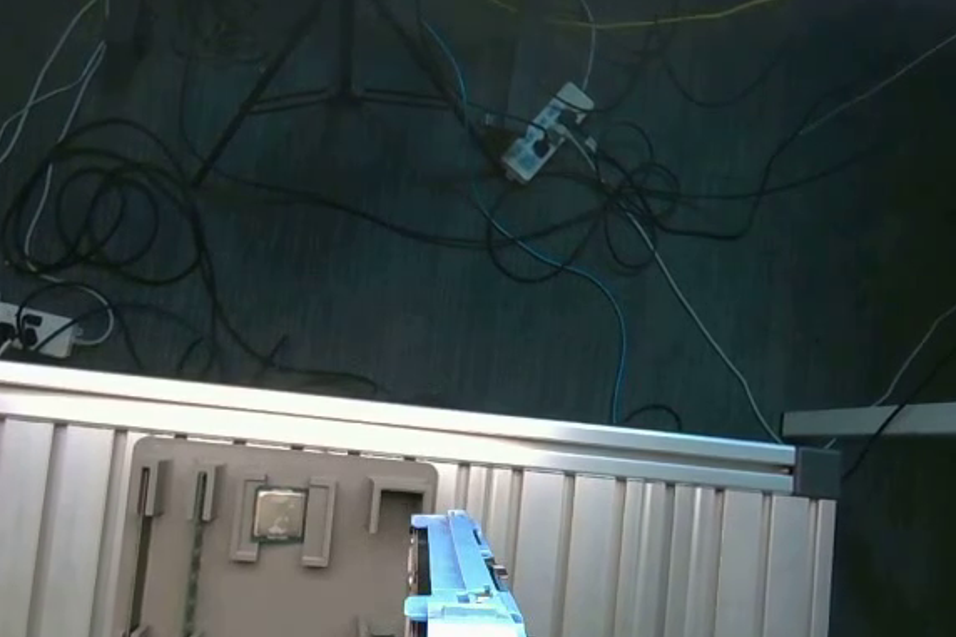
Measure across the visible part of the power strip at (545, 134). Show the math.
Real span ≈ 24.0 cm
Opposite edges: (510, 175), (583, 92)
Span in the image = √((583 - 510)² + (175 - 92)²) = 111 px
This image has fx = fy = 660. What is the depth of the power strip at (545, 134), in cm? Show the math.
Distance = focal length · real span / span in the image = 660 · 24.0 / 111 = 142.7 cm
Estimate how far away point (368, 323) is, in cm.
131.2
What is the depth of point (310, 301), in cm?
130.0
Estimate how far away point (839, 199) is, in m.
1.447
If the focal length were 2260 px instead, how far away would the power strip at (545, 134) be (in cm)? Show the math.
Distance = focal length · real span / span in the image = 2260 · 24.0 / 111 = 488.6 cm
